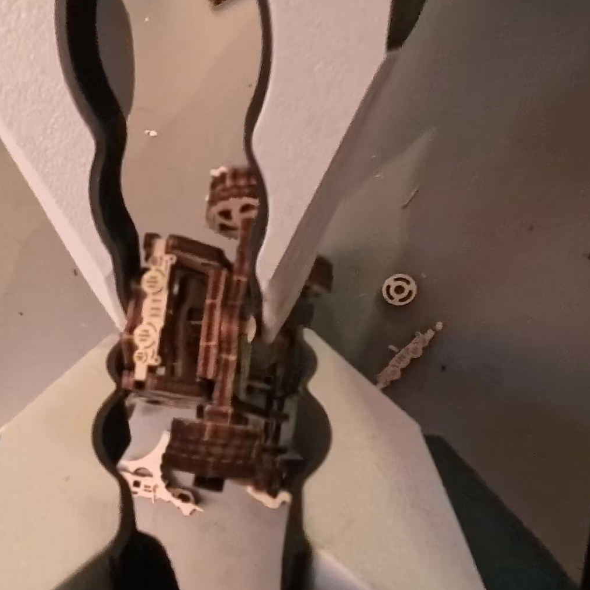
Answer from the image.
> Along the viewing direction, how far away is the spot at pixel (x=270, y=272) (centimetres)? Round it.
10 centimetres
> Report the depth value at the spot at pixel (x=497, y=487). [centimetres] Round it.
19 centimetres
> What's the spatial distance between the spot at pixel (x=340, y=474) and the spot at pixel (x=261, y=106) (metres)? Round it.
0.07 metres
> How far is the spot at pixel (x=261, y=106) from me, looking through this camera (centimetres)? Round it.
9 centimetres
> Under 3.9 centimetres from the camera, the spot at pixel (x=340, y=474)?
no
